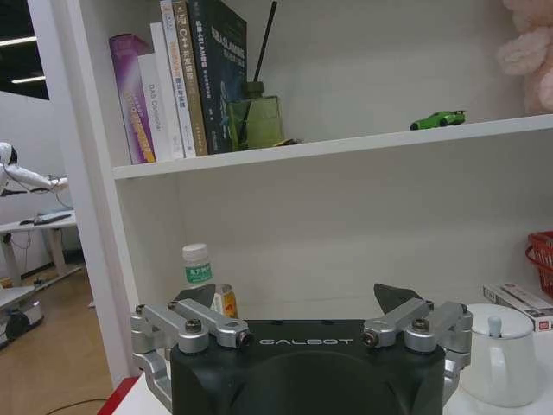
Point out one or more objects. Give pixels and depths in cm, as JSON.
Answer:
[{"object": "tiny green toy car", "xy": [437, 120], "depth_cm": 50.8}]

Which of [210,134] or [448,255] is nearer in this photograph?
[210,134]

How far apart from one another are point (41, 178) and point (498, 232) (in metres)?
3.021

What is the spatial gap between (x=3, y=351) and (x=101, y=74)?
265.9cm

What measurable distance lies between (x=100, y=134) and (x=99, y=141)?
0.034ft

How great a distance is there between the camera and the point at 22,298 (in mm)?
2508

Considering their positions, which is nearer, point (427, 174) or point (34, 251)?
point (427, 174)

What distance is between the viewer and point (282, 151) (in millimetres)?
483

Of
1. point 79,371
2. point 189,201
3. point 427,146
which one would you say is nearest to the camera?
point 427,146

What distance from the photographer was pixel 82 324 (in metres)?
2.543

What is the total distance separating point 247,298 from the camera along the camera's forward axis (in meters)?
0.788

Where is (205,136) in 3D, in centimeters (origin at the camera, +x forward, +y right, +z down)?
(54.2, -11.6, -12.0)

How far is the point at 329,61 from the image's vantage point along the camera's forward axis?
67.9cm

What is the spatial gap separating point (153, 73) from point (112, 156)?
148 mm

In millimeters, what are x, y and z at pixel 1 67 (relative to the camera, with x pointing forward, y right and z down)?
(4756, -3898, -2036)

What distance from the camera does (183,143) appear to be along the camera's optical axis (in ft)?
1.800

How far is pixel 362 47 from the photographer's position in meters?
0.669

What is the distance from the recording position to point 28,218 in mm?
3930
